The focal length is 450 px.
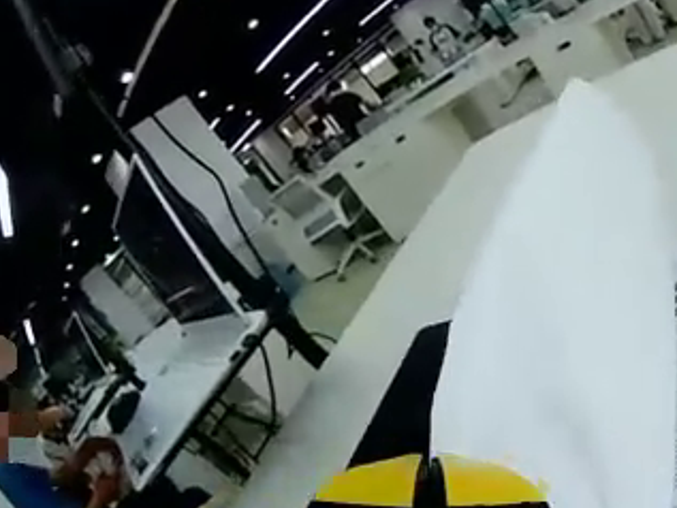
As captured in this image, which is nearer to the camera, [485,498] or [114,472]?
[485,498]

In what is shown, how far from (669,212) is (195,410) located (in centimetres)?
53.6

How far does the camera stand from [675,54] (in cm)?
64.1

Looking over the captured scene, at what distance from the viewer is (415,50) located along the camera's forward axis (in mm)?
5427

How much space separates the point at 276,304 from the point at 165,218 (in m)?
0.236

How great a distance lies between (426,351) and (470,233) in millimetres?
248

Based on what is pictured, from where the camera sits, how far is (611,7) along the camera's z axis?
173.4 cm

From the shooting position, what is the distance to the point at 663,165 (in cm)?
40.9

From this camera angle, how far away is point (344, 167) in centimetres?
309.7

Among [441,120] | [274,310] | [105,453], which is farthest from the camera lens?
[441,120]

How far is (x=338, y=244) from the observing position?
3551 millimetres

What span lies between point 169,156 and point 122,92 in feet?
2.919

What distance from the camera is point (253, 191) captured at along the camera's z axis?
3.998 m

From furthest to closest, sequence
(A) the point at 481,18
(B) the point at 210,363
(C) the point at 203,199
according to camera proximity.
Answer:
(A) the point at 481,18
(C) the point at 203,199
(B) the point at 210,363

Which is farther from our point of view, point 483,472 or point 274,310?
point 274,310

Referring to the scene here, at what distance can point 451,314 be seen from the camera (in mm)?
503

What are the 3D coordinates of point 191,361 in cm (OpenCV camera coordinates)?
(-21.5, 15.1, 61.3)

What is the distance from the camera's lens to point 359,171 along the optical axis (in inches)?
115.11

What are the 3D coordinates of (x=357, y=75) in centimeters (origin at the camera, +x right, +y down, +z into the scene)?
(19.2, -235.1, 564.3)

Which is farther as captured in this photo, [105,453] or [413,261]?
[105,453]

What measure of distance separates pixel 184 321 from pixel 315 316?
8.125ft

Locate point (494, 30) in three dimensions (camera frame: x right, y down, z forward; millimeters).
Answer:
(1910, -2935, 5098)

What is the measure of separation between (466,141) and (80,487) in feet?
9.412
